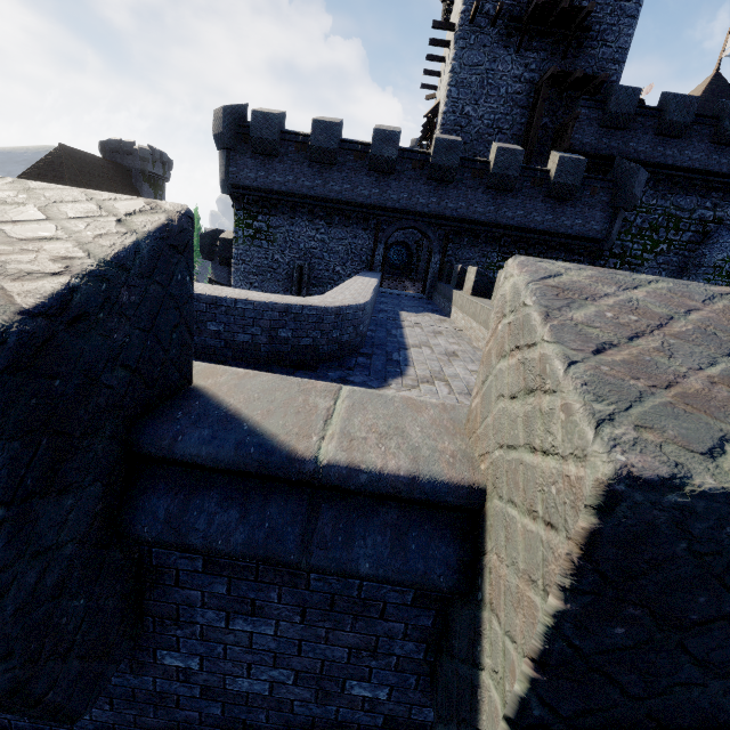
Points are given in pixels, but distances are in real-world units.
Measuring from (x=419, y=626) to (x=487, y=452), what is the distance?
3.49ft

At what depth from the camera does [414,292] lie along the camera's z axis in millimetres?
22938

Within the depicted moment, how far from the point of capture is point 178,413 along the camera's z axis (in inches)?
71.4

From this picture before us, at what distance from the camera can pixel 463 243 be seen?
64.8 ft

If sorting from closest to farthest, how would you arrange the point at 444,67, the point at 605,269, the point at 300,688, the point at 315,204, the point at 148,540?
the point at 148,540
the point at 605,269
the point at 300,688
the point at 315,204
the point at 444,67

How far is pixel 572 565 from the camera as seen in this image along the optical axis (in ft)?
3.18

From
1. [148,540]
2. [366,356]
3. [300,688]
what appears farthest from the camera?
[366,356]

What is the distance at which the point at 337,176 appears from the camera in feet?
61.6

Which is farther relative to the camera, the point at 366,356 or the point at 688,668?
the point at 366,356

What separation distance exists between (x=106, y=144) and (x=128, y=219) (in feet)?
246

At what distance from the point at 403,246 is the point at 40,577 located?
3947 centimetres

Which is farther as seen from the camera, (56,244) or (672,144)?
(672,144)

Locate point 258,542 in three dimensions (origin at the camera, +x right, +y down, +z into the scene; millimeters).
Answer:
(-480, 799, 1644)

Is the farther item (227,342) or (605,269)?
(227,342)

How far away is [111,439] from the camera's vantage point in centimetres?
153

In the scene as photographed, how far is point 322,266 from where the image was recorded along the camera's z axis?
67.5 ft

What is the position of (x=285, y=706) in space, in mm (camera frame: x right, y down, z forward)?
(-473, 2038, 2178)

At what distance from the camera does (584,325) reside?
4.57ft

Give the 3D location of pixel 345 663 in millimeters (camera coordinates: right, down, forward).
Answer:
(-112, 1674, 2049)

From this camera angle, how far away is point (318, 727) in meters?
2.21

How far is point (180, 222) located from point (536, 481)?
6.30ft

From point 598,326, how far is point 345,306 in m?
5.32

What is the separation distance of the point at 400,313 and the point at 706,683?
42.4 ft
